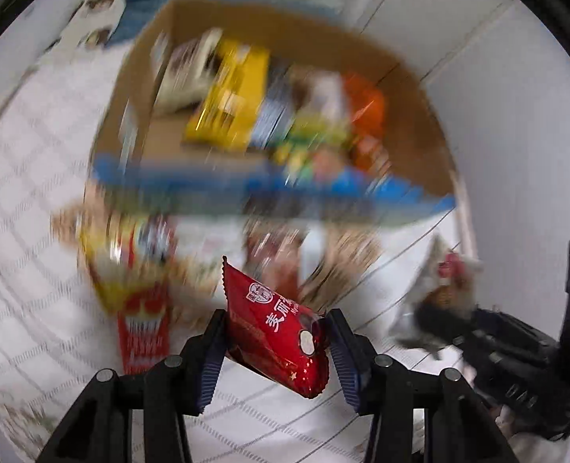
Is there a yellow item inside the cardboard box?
Yes
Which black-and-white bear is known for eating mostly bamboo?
The giant panda
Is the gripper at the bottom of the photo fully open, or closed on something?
Closed on something
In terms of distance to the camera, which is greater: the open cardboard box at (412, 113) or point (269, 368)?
the open cardboard box at (412, 113)
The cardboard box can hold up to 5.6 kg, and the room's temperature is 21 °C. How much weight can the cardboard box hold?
5.6 kg
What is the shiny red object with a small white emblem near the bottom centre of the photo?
A red packet
